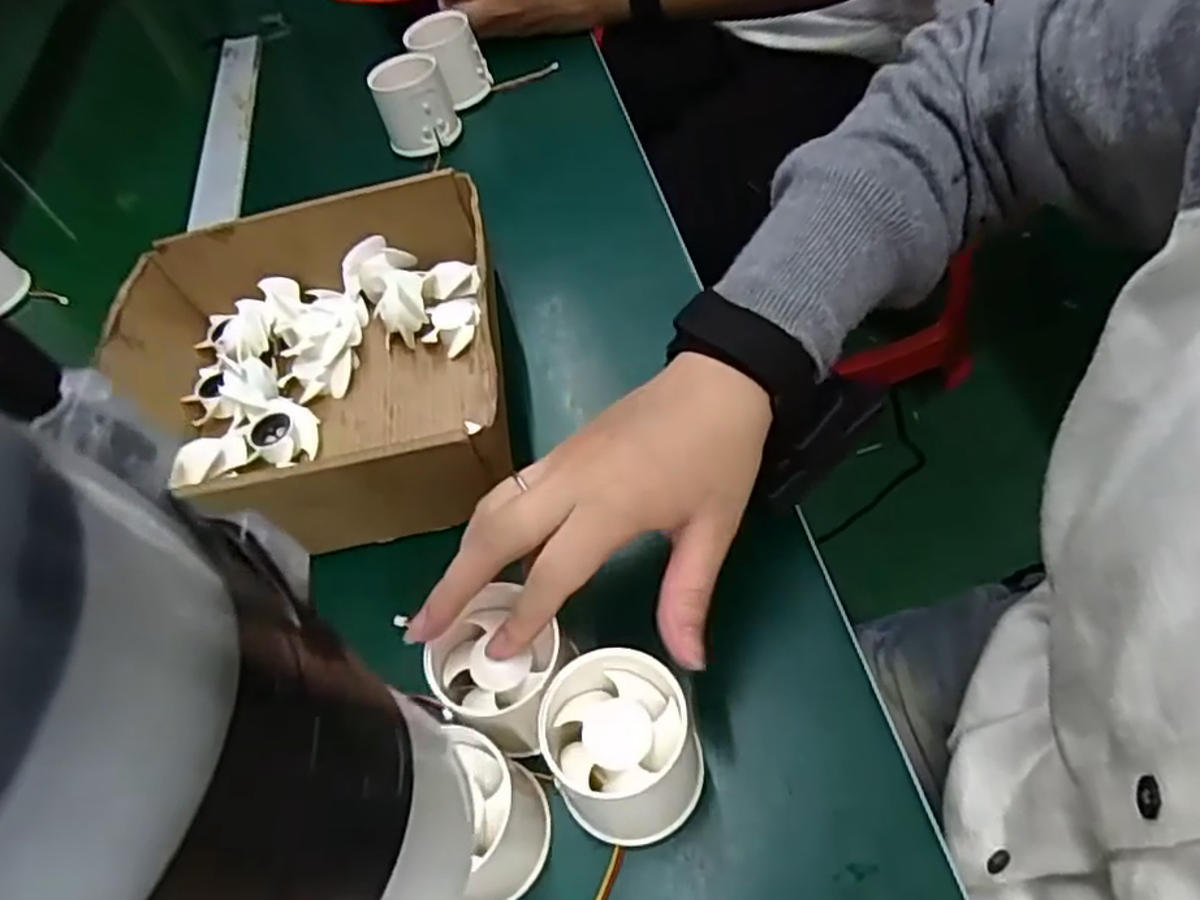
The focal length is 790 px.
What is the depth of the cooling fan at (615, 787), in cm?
28.9
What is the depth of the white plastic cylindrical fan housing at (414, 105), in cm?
58.7
